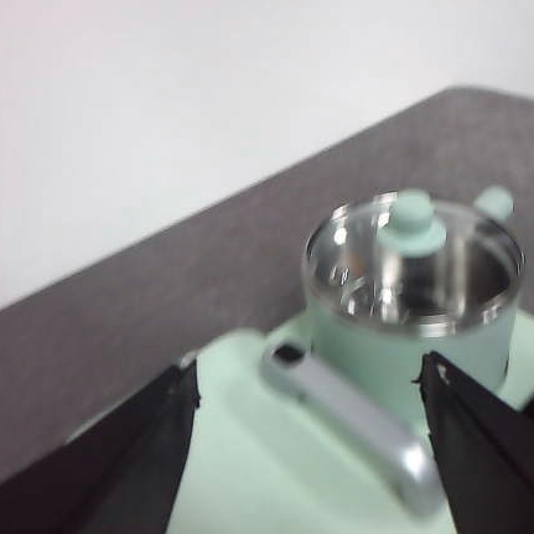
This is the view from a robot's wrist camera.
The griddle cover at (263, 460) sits 25.0 centimetres from the gripper's fingertips.
